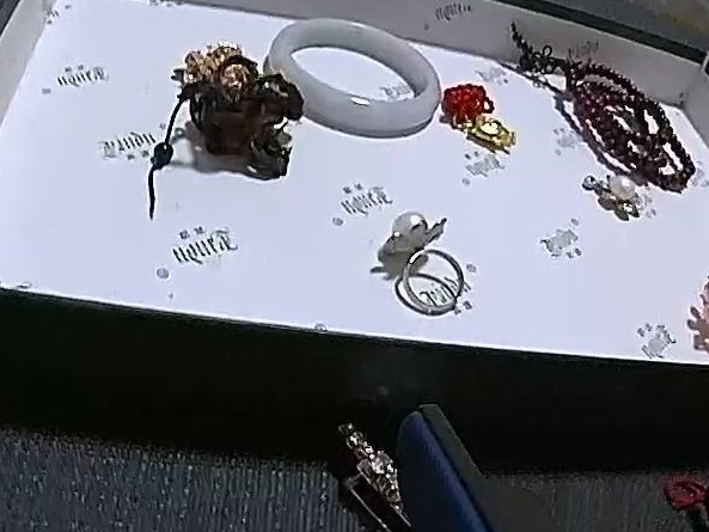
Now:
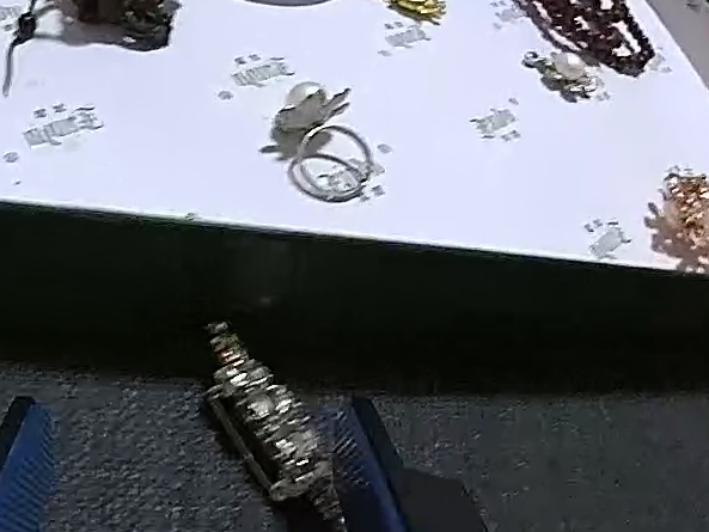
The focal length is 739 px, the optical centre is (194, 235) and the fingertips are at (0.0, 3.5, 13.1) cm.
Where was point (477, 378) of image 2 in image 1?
[551, 460]
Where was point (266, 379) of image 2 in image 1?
[388, 467]
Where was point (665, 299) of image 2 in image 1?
[707, 391]
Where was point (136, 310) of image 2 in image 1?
[275, 404]
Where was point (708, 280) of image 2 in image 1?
out of view
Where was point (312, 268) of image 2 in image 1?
[419, 371]
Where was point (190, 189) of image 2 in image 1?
[314, 302]
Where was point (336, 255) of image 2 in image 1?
[438, 360]
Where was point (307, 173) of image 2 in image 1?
[411, 290]
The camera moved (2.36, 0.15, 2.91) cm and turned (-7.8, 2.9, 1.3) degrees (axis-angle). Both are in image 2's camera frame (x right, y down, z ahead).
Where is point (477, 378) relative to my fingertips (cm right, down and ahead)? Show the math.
In image 1: (551, 460)
Lens distortion: too large to triangulate
Estimated depth ≈ 15.0 cm
Right of the camera ≈ 6.2 cm
Down from the camera ≈ 3.1 cm
From the fingertips = (right, down, depth) − fingertips = (6.2, 3.1, 15.0) − (0.0, 3.5, 13.1) = (6.2, -0.4, 1.9) cm
Would the fingertips close on that exact spot? no
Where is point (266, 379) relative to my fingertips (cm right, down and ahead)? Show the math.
In image 1: (388, 467)
Lens distortion: too large to triangulate
Estimated depth ≈ 13.4 cm
Right of the camera = (x − centre x) × depth ÷ focal length = (266 − 194) × 13.4 ÷ 739 = 1.3 cm
Down from the camera = (y − centre y) × depth ÷ focal length = (379 − 235) × 13.4 ÷ 739 = 2.6 cm
From the fingertips = (right, down, depth) − fingertips = (1.3, 2.6, 13.4) − (0.0, 3.5, 13.1) = (1.3, -0.9, 0.3) cm
Would the fingertips close on that exact spot? maybe
